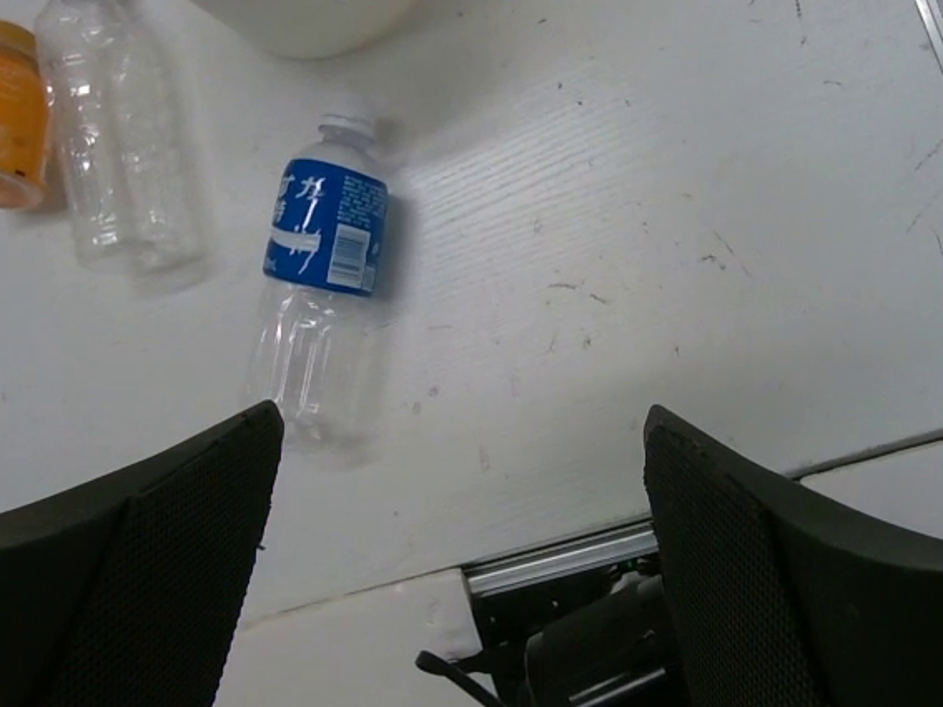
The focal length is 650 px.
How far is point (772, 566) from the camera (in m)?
0.080
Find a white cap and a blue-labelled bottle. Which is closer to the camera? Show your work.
White cap: pixel (351, 112), depth ≈ 37.2 cm
Blue-labelled bottle: pixel (315, 358), depth ≈ 42.2 cm
Depths: 37.2 < 42.2
Answer: white cap
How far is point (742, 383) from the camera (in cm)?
36.9
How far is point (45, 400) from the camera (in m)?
0.466
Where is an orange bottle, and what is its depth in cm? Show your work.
Position in the image: (0, 103)
Edge pixels: (1, 22), (1, 207)
Apparent span = 207 - 22 = 185 px
Real span ≈ 12.3 cm
Distance = focal length * real span / apparent span = 650 * 12.3 / 185 = 43.2 cm
